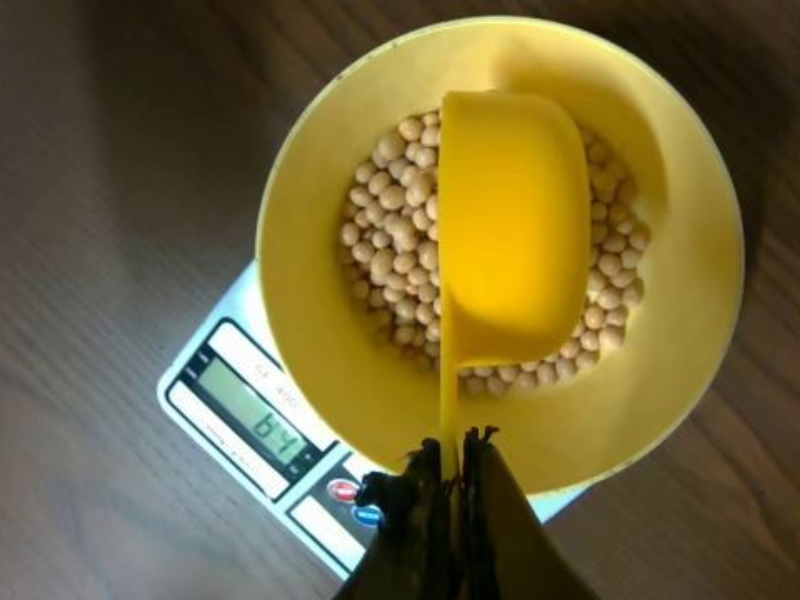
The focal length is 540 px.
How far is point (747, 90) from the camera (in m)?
0.19
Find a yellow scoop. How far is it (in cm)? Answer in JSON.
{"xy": [507, 225], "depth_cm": 10.0}
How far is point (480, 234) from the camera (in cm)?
10.0
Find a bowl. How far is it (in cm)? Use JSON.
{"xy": [695, 317], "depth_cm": 13.7}
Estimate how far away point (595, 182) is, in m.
0.16
